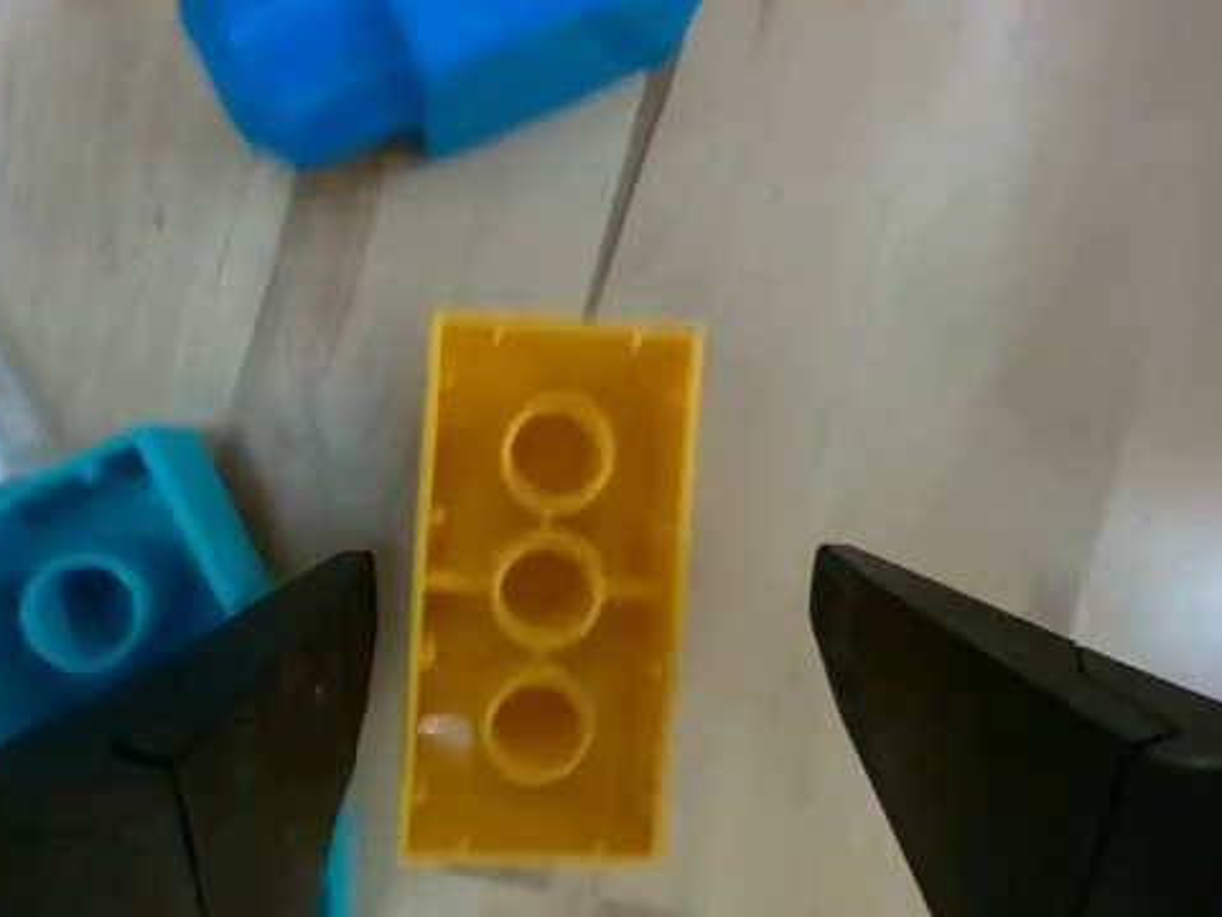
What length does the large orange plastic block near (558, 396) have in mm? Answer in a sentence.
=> It measures roughly 64 millimeters.
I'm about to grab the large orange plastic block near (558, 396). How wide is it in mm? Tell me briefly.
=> Somewhere near 32 millimeters.
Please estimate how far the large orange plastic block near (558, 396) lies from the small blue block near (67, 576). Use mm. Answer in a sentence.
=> I'd say 60 millimeters.
